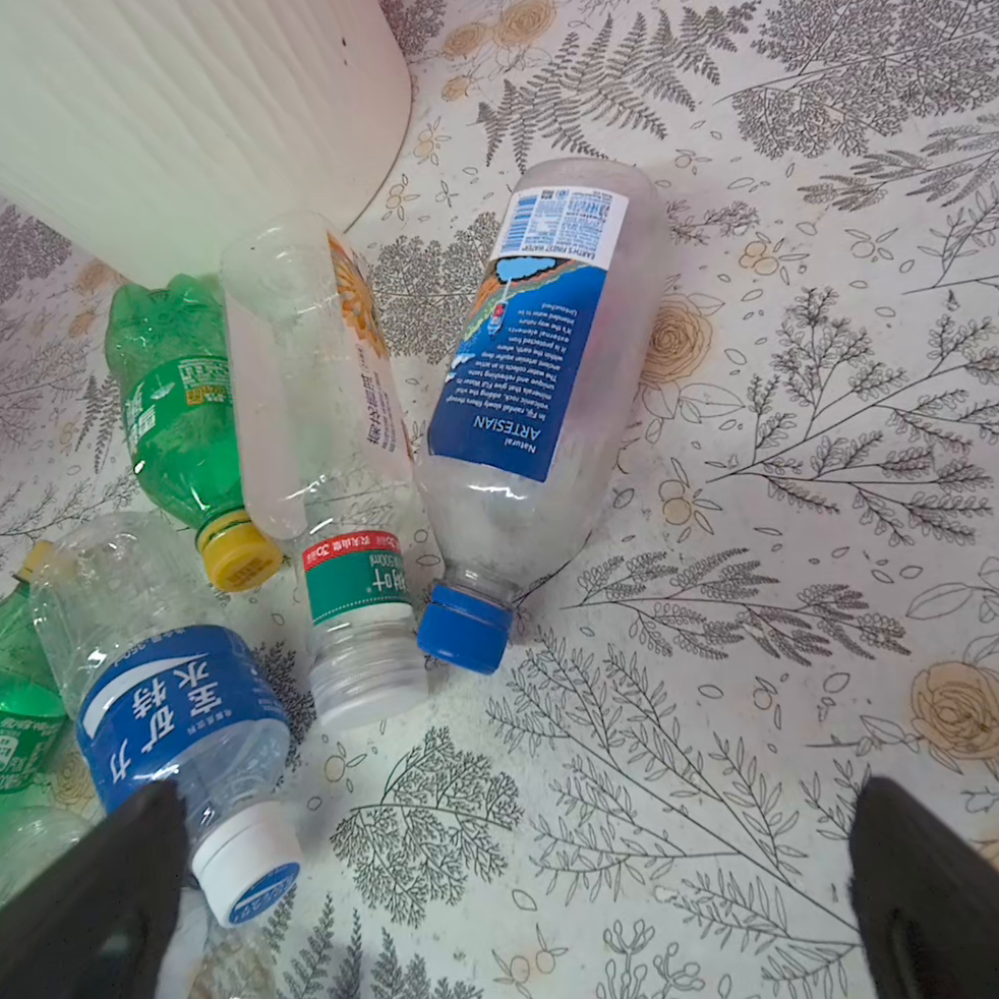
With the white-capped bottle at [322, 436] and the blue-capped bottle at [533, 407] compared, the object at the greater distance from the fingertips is the white-capped bottle.
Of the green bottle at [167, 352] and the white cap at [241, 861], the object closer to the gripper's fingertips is the white cap.
